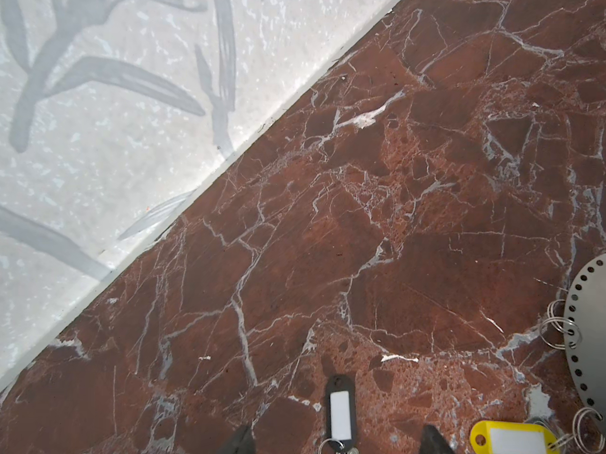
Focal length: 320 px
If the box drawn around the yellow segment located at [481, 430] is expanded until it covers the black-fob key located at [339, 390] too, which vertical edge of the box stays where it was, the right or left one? right
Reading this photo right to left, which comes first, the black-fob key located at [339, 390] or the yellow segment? the yellow segment
